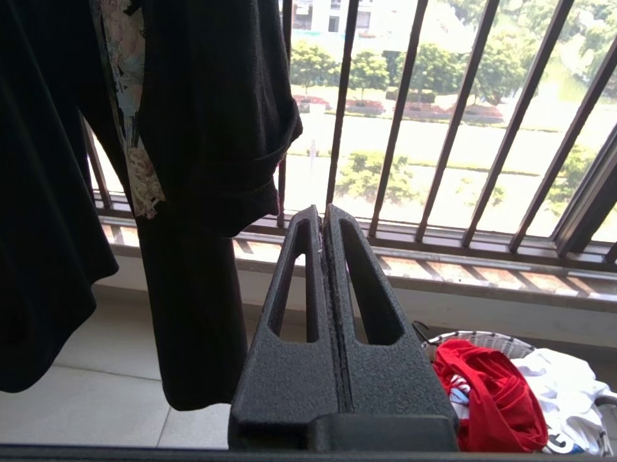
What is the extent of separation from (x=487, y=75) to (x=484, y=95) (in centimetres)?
4.3

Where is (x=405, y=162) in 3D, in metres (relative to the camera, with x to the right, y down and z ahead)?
(0.237, -0.170, 1.050)

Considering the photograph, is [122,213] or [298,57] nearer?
[298,57]

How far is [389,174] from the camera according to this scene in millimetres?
1047

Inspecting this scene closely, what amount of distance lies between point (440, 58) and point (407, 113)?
0.440 ft

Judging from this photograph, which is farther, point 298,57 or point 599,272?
point 599,272

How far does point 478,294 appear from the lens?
1126 millimetres

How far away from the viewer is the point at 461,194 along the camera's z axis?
43.50 inches

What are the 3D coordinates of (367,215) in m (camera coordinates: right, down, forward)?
(0.161, -0.042, 1.161)

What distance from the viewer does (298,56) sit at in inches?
35.13

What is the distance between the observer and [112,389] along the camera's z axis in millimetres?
1113

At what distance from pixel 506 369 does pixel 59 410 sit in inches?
42.99

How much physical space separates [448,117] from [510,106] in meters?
0.130

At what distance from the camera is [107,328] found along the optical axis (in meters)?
1.227

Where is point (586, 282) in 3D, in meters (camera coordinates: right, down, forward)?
(0.733, 0.135, 1.139)

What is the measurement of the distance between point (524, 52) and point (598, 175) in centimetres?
37.9

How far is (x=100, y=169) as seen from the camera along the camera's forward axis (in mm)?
1116

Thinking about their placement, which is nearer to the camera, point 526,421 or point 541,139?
point 526,421

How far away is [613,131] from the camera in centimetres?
96.8

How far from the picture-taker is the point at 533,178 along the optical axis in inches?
41.64

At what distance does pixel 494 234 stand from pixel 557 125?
328mm
